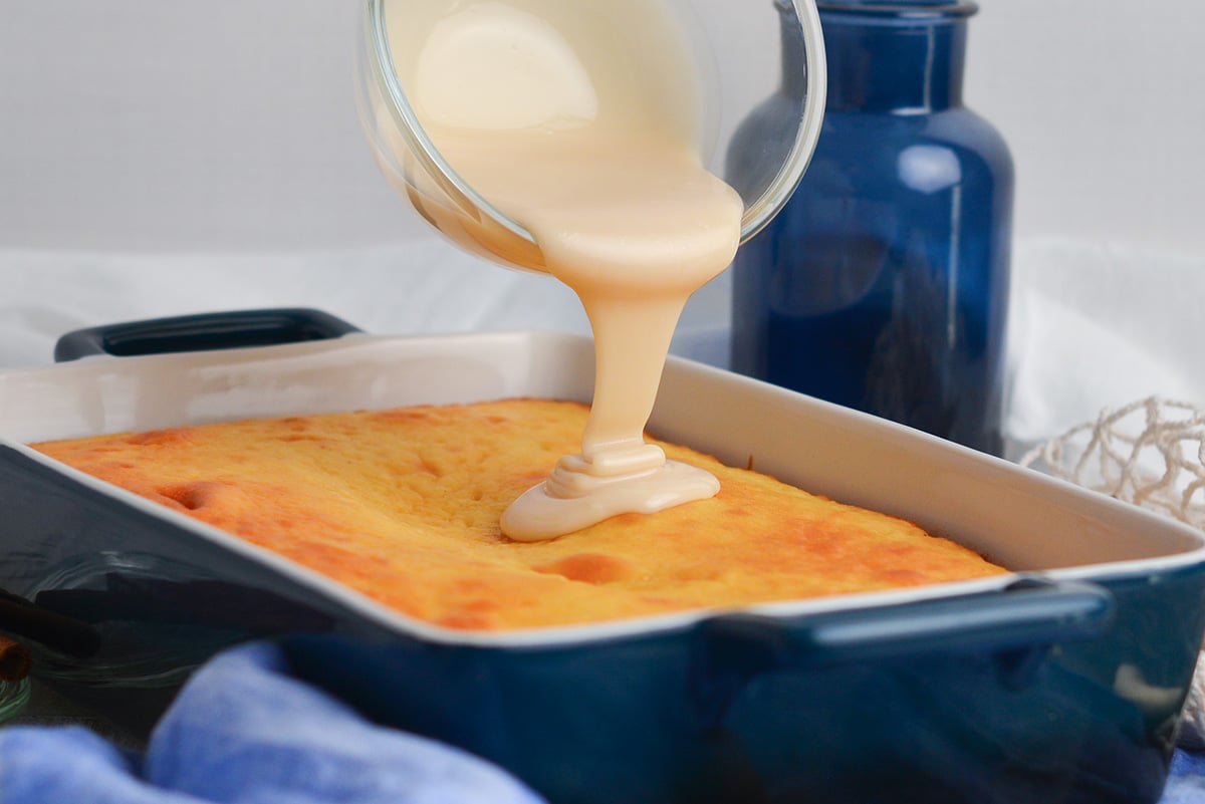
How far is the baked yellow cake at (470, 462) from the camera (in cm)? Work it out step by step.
Endpoints: (39, 443), (999, 571)
Physical size ≈ 28.4 cm
Apparent size = √((999 − 39)² + (571 − 443)²) = 968 px
Focal length ≈ 3420 px
Distance from the camera = focal length × physical size / apparent size = 3420 × 28.4 / 968 = 100.3 cm
